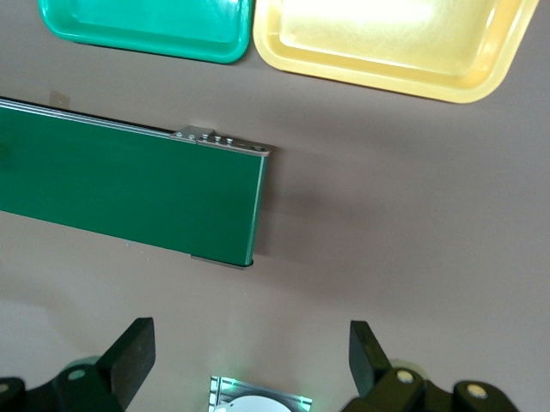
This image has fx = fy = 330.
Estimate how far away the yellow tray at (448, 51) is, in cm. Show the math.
Real size ≈ 25.8 cm
Edges: (259, 51), (515, 51)
Size in the image = 515 - 259 = 256 px
Depth = focal length * real size / size in the image = 330 * 25.8 / 256 = 33.3 cm
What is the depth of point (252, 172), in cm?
38.0
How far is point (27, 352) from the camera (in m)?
0.699
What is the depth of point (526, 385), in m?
0.524
